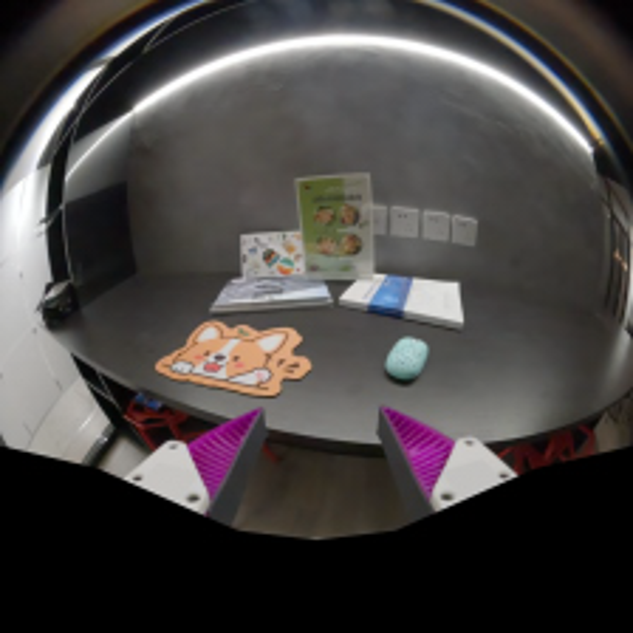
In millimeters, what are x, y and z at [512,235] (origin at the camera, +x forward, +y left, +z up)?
(597, -660, 269)

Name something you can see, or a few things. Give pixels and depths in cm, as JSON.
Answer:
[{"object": "orange corgi-shaped mouse mat", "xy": [230, 354], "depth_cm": 42.0}, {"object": "small pale teal mouse", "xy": [408, 357], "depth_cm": 36.2}, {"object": "dark grey bench", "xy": [312, 382], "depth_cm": 36.5}]

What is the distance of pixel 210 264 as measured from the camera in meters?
0.89

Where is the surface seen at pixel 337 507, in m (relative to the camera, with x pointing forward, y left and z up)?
(0.903, -0.098, -0.908)

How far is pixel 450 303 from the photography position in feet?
1.81

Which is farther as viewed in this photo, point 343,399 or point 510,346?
point 510,346

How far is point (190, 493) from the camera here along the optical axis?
61 millimetres

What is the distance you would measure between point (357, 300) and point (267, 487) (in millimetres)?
1057

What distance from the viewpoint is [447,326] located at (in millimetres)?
496

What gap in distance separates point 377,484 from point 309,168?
4.558 ft

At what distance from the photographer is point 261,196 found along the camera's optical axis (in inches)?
29.01

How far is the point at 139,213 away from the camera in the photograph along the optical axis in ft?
2.78

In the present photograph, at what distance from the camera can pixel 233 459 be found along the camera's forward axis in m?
0.09

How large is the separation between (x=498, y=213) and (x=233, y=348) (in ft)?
2.80

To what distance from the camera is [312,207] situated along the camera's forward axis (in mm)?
656

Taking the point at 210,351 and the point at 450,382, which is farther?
the point at 210,351

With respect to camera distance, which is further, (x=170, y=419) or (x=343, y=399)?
(x=170, y=419)

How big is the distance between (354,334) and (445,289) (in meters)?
0.33
